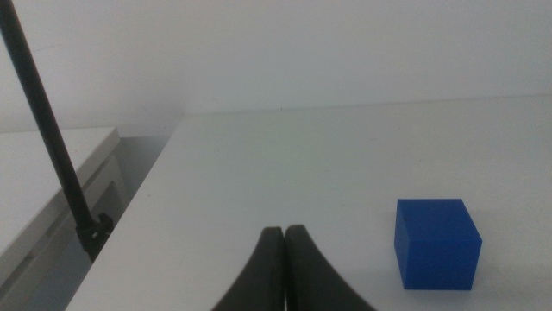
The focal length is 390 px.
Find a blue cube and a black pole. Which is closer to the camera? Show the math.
Blue cube: at (437, 238), depth ~ 28.1 cm
Black pole: at (92, 232), depth ~ 46.9 cm
Comparison: 28.1 < 46.9
Closer: blue cube
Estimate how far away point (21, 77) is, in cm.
38.2
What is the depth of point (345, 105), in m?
0.620
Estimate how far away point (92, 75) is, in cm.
61.3
